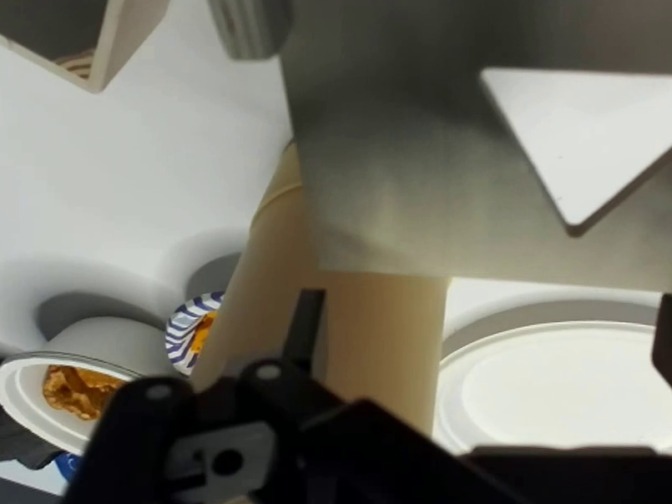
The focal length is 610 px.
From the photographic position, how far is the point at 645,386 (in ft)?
1.28

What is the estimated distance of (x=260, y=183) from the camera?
0.33 metres

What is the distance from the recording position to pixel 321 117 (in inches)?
5.16

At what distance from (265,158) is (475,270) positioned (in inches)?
7.36

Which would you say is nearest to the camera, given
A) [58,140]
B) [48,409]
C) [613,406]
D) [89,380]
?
[58,140]

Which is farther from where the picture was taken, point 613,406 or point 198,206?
point 613,406

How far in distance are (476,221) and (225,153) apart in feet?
0.67

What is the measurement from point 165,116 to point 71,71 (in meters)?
0.09

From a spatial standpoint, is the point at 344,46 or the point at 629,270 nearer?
the point at 344,46

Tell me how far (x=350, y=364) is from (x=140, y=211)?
0.21 metres

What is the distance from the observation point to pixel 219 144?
1.045 ft

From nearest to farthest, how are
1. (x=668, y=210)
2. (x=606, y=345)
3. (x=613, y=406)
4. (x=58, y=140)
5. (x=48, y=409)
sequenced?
(x=668, y=210)
(x=58, y=140)
(x=606, y=345)
(x=613, y=406)
(x=48, y=409)

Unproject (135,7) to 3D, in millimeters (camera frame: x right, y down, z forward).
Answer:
(-70, -86, 219)

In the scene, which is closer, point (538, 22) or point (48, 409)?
point (538, 22)

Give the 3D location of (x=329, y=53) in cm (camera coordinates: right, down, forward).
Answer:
(-0.1, -3.9, 12.0)

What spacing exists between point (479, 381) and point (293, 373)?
328mm

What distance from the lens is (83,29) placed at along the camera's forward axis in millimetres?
236

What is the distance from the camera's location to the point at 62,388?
1.559 ft

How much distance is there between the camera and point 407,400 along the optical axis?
0.20m

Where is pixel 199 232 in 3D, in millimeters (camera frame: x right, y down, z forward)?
(-81, -12, 372)

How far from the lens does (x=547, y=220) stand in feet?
0.46

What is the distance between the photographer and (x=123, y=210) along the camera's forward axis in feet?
1.22

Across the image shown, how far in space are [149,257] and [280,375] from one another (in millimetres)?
303
